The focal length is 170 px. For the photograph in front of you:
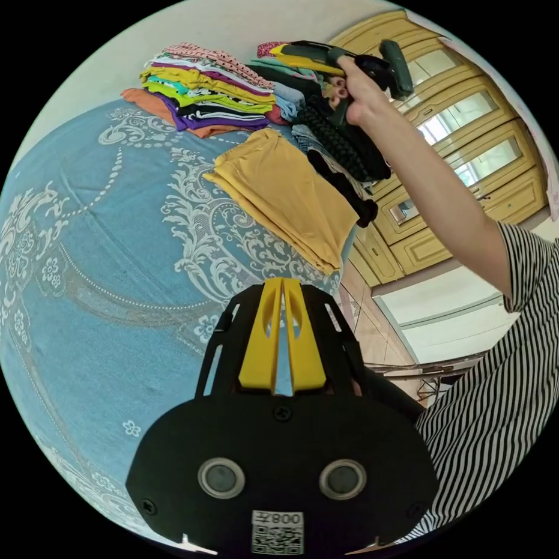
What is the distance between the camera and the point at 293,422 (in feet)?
0.139

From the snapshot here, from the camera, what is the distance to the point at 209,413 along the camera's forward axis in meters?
0.044

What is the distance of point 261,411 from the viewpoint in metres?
0.046

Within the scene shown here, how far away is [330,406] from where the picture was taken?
0.046 meters

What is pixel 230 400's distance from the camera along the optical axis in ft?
0.159

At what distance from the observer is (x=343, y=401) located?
47mm

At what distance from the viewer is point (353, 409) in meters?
0.044

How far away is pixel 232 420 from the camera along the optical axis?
0.042 meters
